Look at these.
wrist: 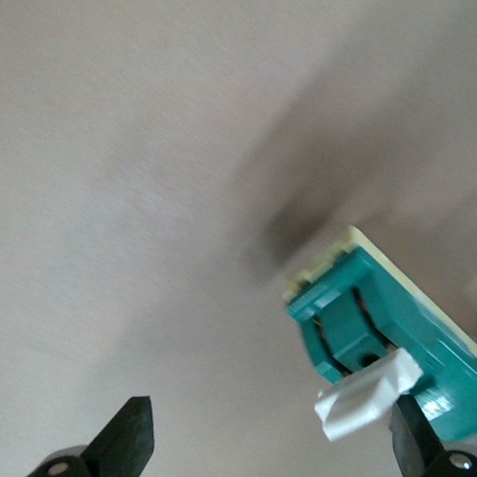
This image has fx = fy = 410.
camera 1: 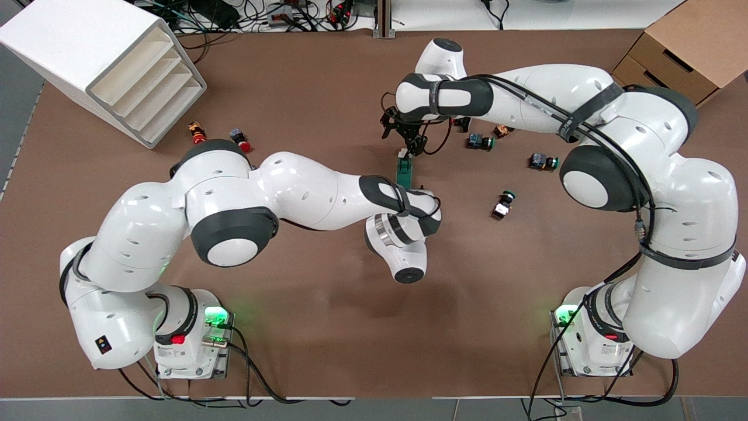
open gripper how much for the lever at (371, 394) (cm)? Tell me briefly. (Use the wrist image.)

Something like 1.9 cm.

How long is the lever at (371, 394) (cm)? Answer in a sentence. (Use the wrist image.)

It measures roughly 4.2 cm.

